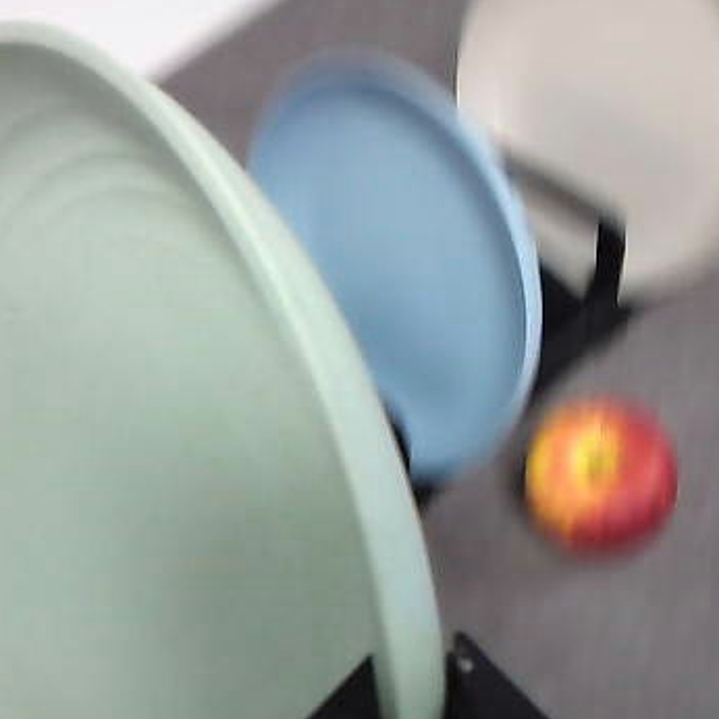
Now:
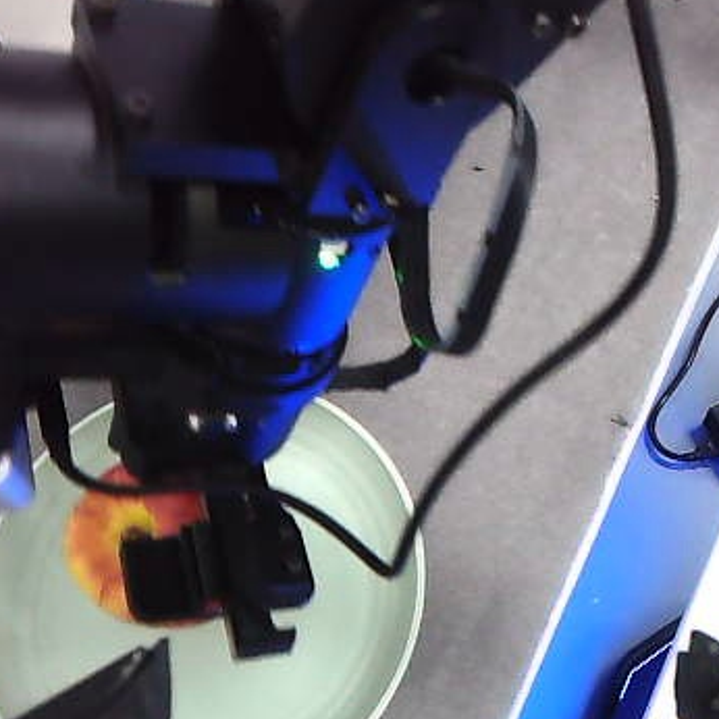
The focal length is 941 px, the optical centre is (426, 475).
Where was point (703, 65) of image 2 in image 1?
out of view
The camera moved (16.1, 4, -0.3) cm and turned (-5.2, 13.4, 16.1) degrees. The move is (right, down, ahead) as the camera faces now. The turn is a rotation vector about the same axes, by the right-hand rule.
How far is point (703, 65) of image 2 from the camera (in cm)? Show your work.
Same point in image 1: out of view, so can't triangulate
Estimated depth ≈ 51.9 cm
